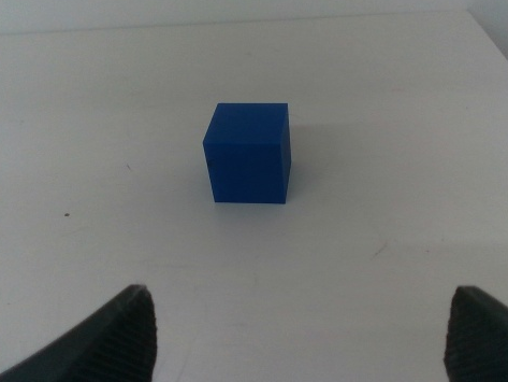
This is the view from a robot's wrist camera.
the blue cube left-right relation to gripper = left
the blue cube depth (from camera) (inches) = 12.2
